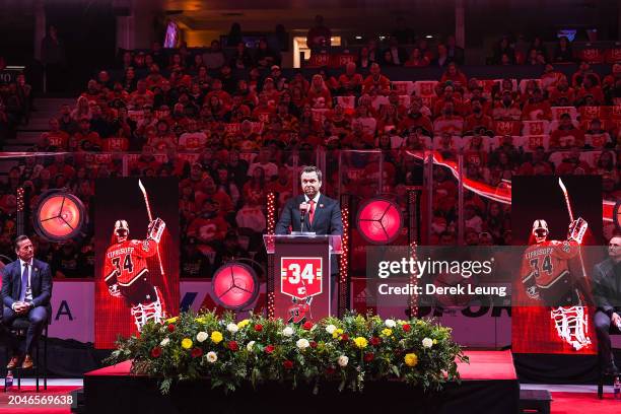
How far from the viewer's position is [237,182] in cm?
1218

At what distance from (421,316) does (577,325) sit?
64.5 inches

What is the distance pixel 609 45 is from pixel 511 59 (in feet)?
5.99

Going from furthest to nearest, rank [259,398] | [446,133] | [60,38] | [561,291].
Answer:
[60,38]
[446,133]
[561,291]
[259,398]

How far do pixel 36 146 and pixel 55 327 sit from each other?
217 inches

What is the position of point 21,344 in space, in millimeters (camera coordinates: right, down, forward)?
(-3117, 1484, 12070)

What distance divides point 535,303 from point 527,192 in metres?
1.15

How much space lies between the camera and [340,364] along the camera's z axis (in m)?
7.34

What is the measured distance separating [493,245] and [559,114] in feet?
16.6

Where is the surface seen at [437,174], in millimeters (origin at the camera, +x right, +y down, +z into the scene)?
(1348, -349, 11836)

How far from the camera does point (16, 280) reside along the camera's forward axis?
451 inches

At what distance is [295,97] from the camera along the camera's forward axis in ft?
55.8

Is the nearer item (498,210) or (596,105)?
(498,210)

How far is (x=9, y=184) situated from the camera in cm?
1226

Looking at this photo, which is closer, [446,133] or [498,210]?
[498,210]

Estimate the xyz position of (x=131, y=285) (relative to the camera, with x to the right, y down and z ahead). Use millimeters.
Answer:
(-1892, 831, 11812)

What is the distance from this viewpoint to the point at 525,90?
55.7 ft

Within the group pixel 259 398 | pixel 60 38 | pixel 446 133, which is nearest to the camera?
pixel 259 398

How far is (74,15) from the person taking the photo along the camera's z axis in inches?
936

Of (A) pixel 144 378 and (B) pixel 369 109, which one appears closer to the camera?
(A) pixel 144 378

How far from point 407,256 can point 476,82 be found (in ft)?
19.2

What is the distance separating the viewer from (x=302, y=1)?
918 inches

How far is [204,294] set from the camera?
40.8ft
